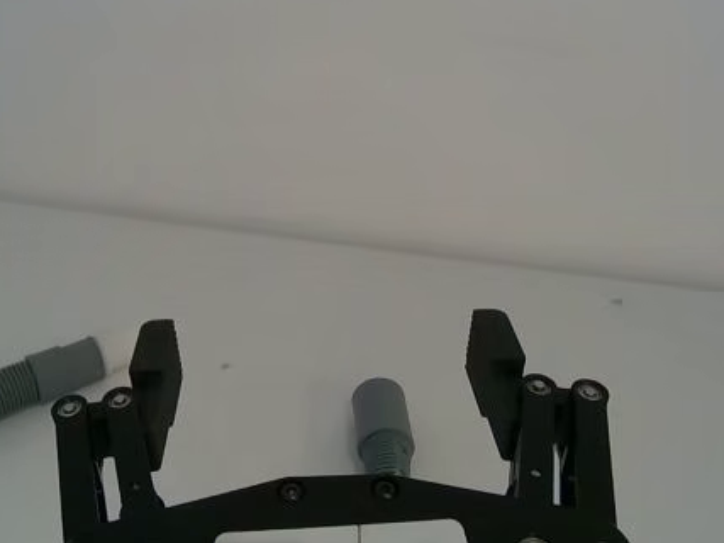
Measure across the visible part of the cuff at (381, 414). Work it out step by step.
Real span ≈ 2.5 cm
Edge pixels: (355, 418), (407, 412)
Apparent span = √((407 − 355)² + (418 − 412)²) = 52 px
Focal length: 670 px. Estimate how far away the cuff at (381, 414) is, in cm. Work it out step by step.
Depth = focal length × real span / apparent span = 670 × 2.5 / 52 = 32.2 cm
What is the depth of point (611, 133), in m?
0.402
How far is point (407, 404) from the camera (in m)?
0.357
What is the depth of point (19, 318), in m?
0.401
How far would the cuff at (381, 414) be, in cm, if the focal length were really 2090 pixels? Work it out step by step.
Depth = focal length × real span / apparent span = 2090 × 2.5 / 52 = 100.5 cm
